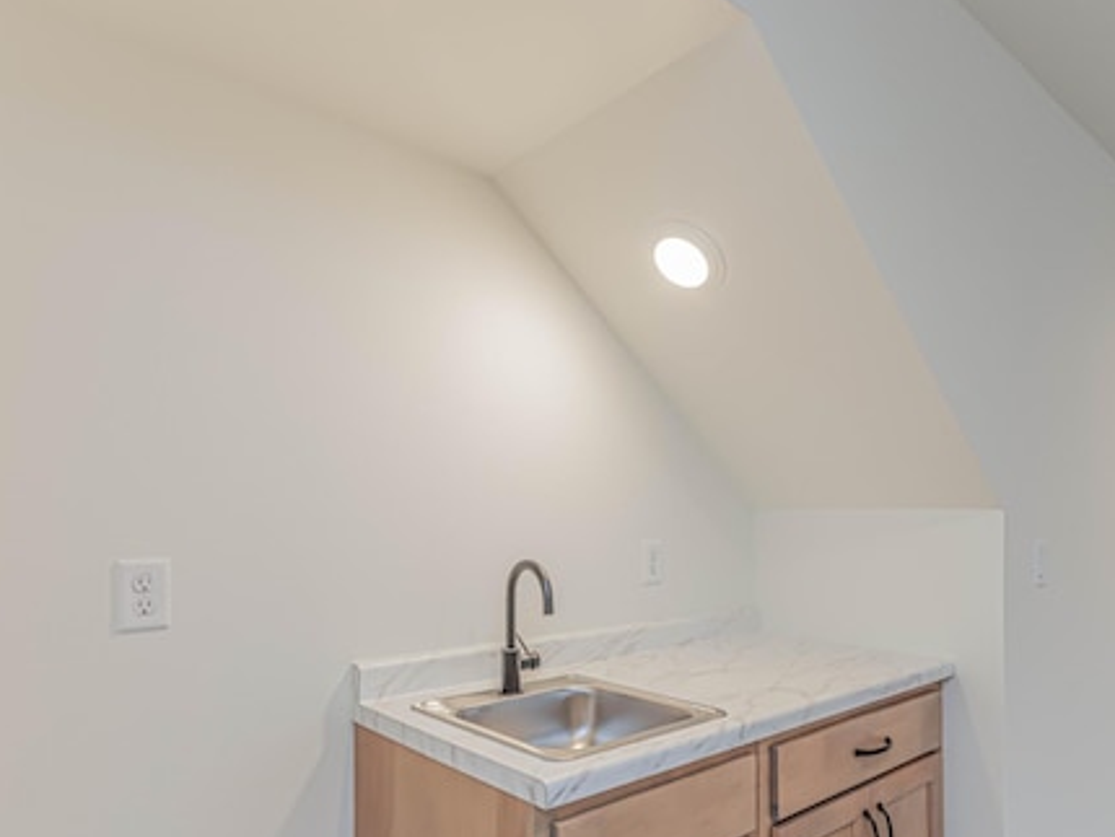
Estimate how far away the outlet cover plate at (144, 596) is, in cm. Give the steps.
Edge pixels: (141, 559), (141, 632)
Real size ≈ 12.4 cm
Size in the image = 632 − 559 = 73 px
Focal length ≈ 790 px
Distance = focal length × real size / size in the image = 790 × 12.4 / 73 = 134.2 cm
